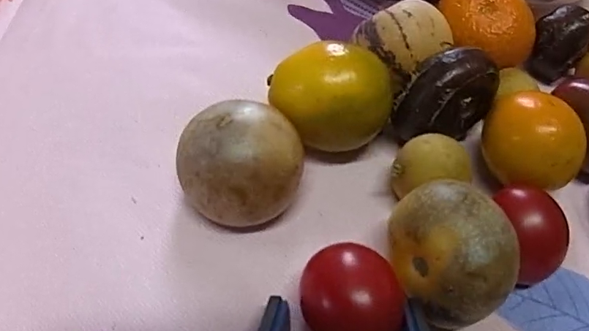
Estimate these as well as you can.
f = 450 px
Query: To reach the brown round fruit at pixel x=238, y=155 starting at the glossy red tomato at pixel x=351, y=293, which would be the wrong way to move in the image, left or right?
Result: right
Query: If a robot sorting these two by position mixed up its rule and ordered them right-to-left instead of left-to-right, which comes first, the brown round fruit at pixel x=238, y=155 or the glossy red tomato at pixel x=351, y=293?
Result: the glossy red tomato
